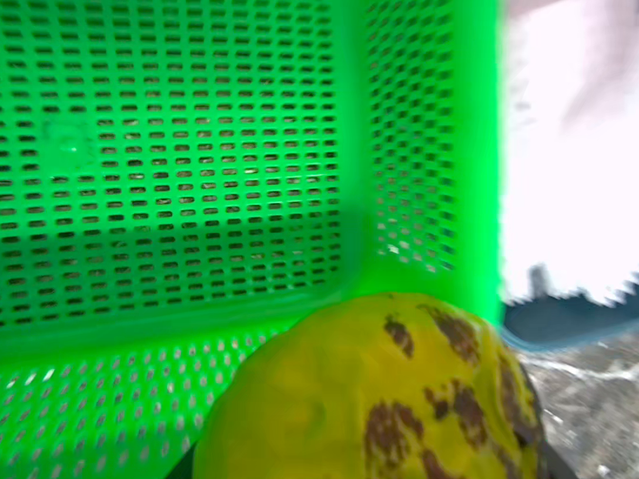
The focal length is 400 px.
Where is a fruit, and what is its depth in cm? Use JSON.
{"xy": [368, 469], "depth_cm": 5.5}
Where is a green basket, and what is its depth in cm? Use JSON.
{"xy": [173, 143], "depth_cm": 21.4}
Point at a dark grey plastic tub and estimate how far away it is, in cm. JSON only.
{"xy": [549, 324], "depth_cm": 23.3}
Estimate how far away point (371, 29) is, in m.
0.219
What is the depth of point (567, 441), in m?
0.321
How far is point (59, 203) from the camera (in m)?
0.201
